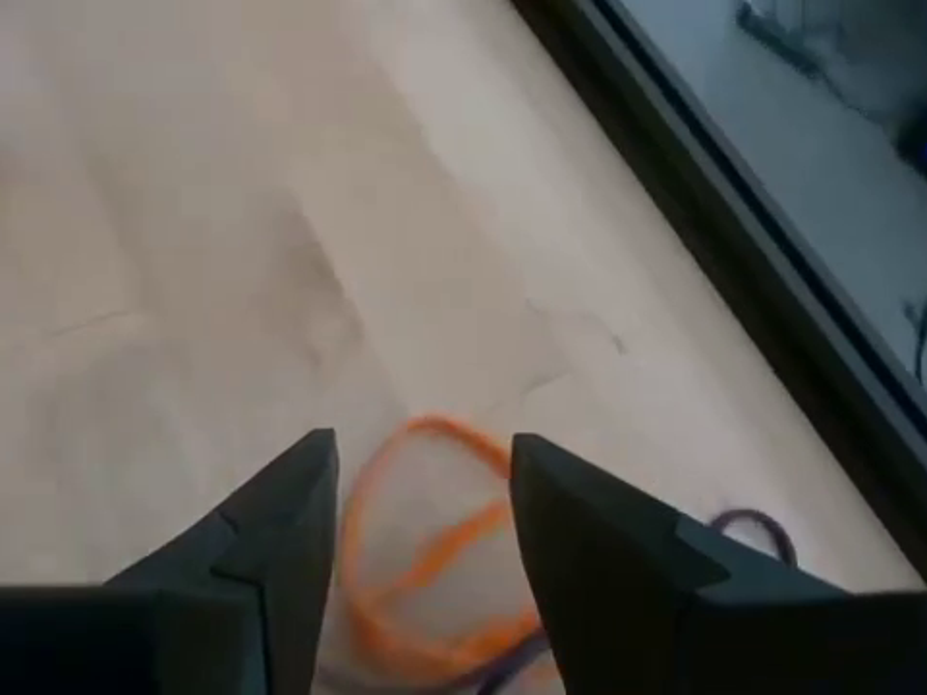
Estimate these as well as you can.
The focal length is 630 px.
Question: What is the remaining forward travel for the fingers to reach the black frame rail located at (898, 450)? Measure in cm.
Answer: around 5.3 cm

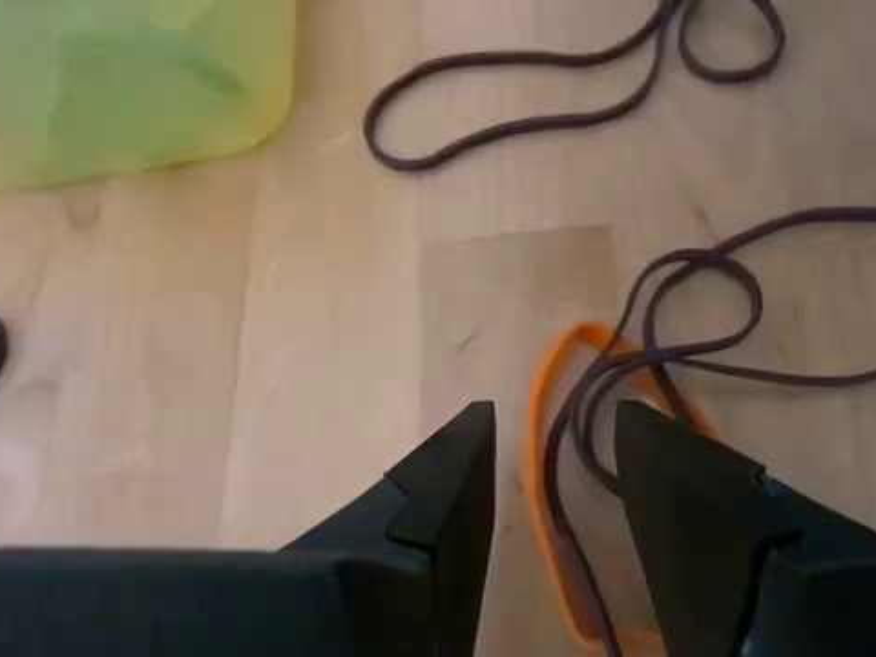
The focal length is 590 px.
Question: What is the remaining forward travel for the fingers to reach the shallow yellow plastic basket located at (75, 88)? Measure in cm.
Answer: around 5.1 cm

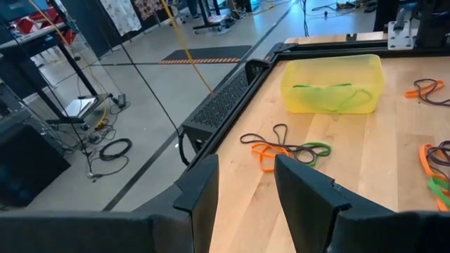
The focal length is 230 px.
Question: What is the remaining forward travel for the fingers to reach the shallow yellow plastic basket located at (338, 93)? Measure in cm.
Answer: around 32.4 cm

